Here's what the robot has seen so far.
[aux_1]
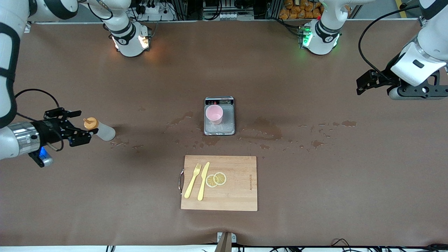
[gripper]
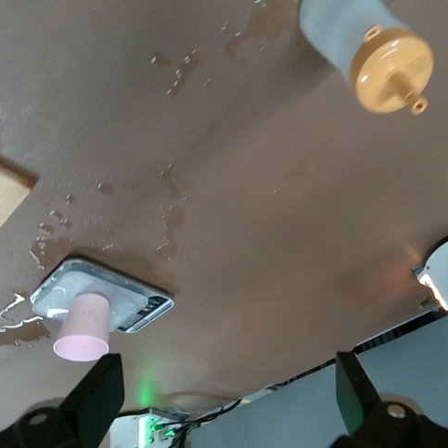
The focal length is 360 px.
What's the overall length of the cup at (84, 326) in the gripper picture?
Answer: ~10.1 centimetres
